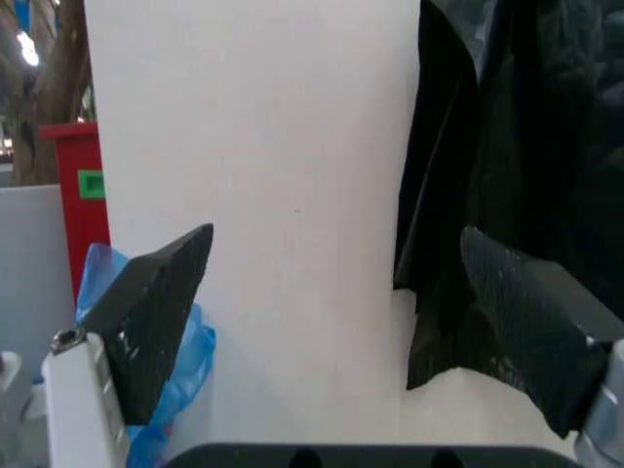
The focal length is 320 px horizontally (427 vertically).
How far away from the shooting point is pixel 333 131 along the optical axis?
440mm

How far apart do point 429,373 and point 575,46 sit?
37.3cm

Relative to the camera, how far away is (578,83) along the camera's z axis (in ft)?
1.240

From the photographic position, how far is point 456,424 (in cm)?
53.6

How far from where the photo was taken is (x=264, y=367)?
19.95 inches

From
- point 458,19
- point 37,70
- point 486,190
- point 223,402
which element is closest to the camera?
point 458,19

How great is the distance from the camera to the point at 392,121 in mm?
439

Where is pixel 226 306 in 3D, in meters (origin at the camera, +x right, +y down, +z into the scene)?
(-0.132, 0.083, 0.486)

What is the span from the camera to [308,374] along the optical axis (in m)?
0.511

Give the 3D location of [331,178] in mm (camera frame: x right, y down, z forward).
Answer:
(29, -60, 453)

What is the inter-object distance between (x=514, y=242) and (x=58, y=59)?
3.195 feet

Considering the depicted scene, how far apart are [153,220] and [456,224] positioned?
43.1cm

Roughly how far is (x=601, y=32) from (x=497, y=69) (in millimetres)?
109

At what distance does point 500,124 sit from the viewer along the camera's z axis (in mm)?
401

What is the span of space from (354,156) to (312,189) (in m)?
0.069

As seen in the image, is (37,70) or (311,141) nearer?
(311,141)

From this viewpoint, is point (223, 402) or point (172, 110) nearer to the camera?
point (172, 110)

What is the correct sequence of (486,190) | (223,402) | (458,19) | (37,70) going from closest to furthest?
(458,19) < (486,190) < (223,402) < (37,70)

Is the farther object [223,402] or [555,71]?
[223,402]

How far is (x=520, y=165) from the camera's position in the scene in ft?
1.369

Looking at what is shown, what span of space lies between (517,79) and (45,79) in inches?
37.41

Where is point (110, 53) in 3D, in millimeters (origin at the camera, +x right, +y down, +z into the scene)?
(-266, -180, 413)

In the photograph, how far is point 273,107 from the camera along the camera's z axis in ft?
1.415
